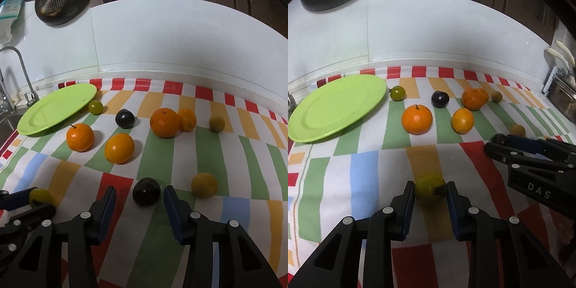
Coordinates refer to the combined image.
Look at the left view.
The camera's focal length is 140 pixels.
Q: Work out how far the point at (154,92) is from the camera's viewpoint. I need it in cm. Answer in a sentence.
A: It's about 30.2 centimetres away.
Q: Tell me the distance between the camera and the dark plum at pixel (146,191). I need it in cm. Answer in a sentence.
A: The camera is 11.2 centimetres from the dark plum at pixel (146,191).
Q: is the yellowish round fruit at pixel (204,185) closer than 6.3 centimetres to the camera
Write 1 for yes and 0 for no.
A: 0
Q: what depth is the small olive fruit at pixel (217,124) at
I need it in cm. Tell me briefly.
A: Estimated at 18.7 centimetres.
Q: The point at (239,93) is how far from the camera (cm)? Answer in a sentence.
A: I'd say 26.6 centimetres.
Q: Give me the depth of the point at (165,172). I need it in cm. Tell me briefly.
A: Roughly 15.0 centimetres from the viewpoint.
